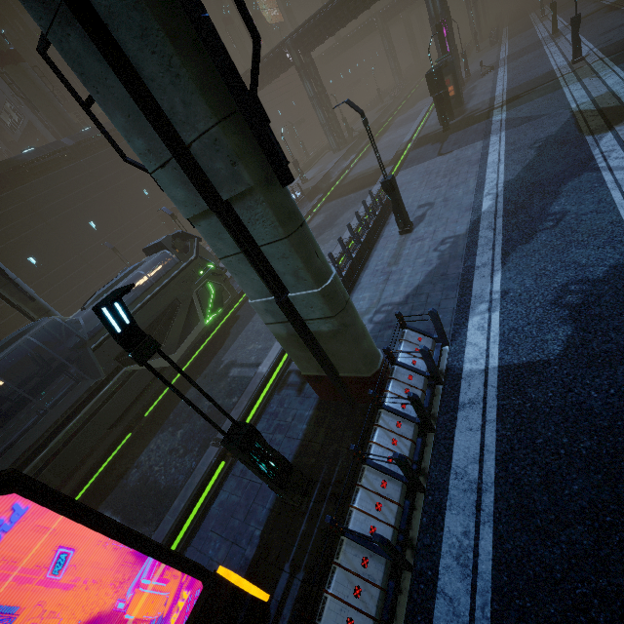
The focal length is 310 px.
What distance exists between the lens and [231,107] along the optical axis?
4.20m

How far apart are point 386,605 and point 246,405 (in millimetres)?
7011

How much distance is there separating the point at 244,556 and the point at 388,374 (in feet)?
15.9

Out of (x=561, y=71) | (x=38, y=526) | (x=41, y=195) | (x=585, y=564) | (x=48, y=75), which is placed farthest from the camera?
(x=48, y=75)

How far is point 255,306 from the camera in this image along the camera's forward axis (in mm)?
6781

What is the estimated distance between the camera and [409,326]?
8.05 metres

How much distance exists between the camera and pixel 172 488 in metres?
10.4

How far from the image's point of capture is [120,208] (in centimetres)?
3019

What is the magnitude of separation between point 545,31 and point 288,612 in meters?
51.1

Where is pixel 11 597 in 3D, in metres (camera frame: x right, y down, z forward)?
(-9.88, 9.37, 10.25)

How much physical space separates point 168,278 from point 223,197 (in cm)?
1088

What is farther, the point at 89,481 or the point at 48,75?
the point at 48,75

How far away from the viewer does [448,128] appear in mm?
22391

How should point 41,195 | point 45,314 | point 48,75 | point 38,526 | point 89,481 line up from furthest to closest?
point 48,75 → point 41,195 → point 45,314 → point 89,481 → point 38,526

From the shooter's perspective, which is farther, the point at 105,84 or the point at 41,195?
the point at 41,195

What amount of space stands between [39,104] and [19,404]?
33.4 metres

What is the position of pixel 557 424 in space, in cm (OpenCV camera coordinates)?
(434, 199, 552)

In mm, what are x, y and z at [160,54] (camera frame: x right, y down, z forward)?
(-1880, -3198, 3869)

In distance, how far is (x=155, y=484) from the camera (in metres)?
11.0

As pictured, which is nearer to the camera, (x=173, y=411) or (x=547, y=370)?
(x=547, y=370)

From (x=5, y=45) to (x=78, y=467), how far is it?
37746mm

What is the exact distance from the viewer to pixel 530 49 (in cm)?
2986

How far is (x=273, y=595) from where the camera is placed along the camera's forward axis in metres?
5.65
